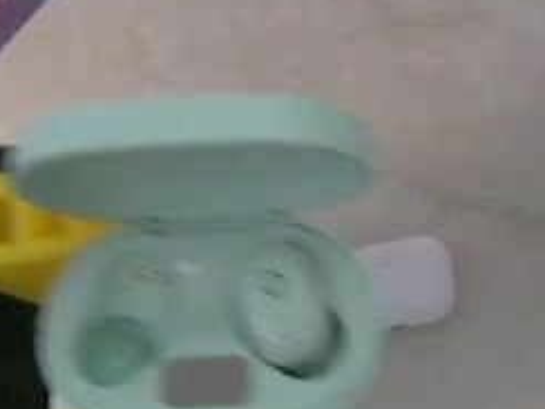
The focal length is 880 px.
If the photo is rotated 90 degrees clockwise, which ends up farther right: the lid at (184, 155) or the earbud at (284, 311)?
The lid
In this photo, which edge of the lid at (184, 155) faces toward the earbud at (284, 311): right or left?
Right
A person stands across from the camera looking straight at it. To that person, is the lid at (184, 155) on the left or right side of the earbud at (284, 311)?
Right
